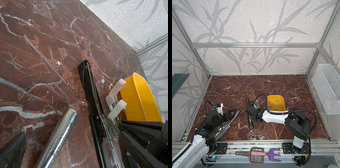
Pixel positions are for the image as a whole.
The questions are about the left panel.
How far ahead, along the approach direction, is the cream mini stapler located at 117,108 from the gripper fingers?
4.6 inches

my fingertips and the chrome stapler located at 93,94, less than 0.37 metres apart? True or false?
true

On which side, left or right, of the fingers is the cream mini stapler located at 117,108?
right

